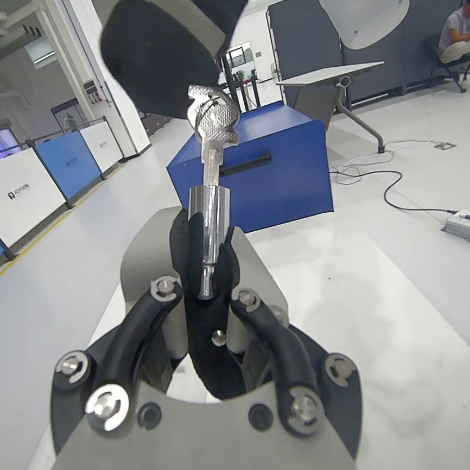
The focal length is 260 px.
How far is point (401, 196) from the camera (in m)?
1.64
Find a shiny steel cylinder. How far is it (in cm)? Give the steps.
Position in the image: (207, 199)
Edge pixels: (209, 185), (209, 298)
Size in the image = 298 - 185 = 113 px
Actual size ≈ 4.8 cm
Depth = focal length * actual size / size in the image = 260 * 4.8 / 113 = 11.0 cm
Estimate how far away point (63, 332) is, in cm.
154.0
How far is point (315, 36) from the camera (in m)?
3.42
